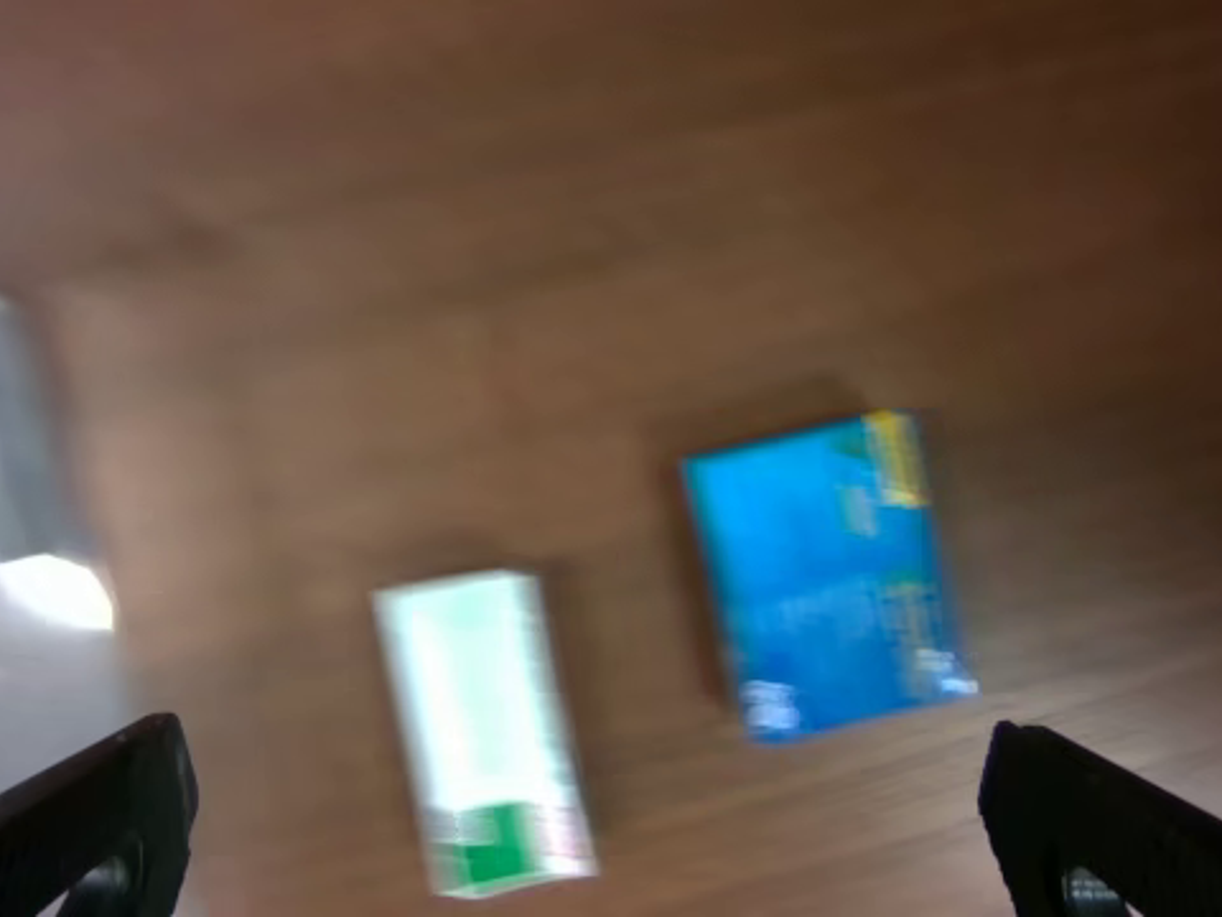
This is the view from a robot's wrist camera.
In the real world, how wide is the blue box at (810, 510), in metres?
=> 0.082 metres
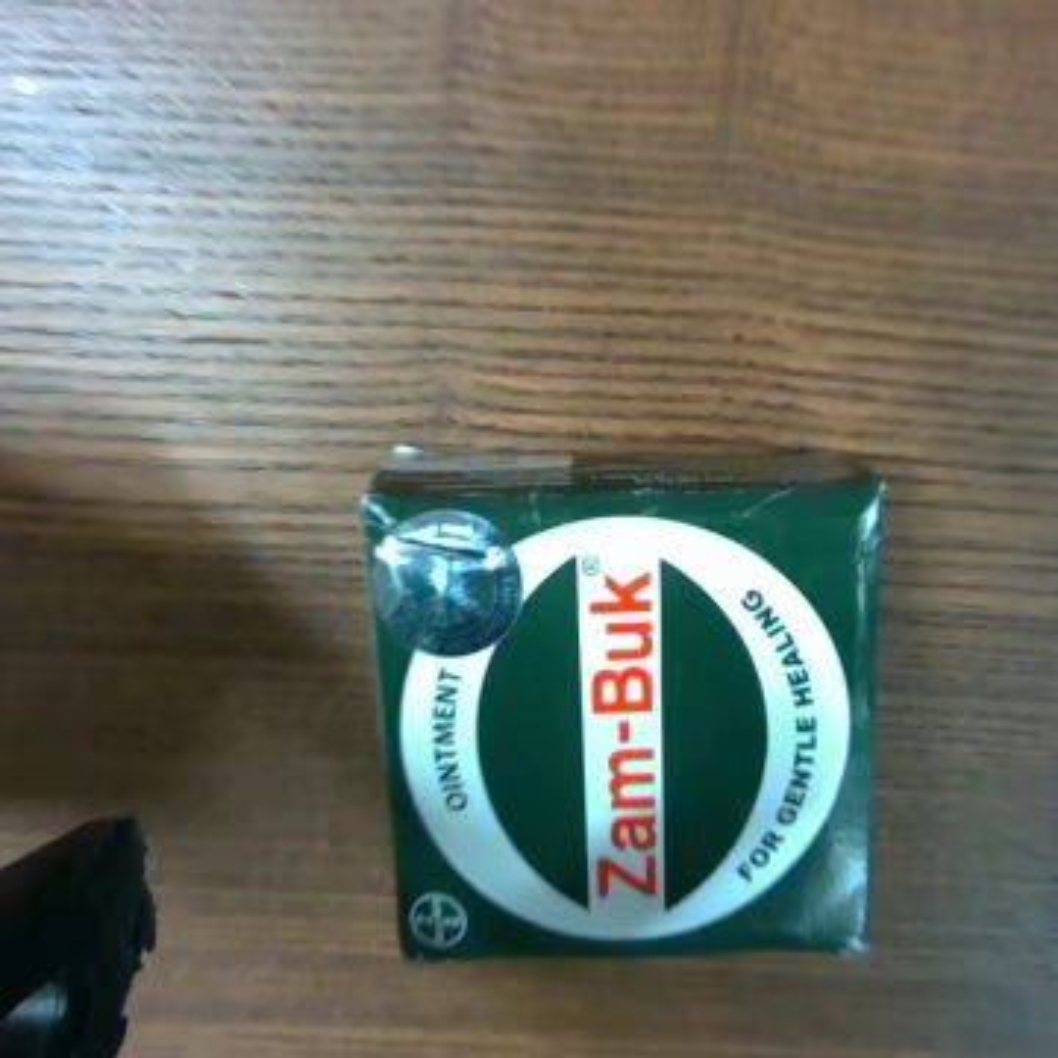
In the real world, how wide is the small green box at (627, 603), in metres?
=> 0.060 metres
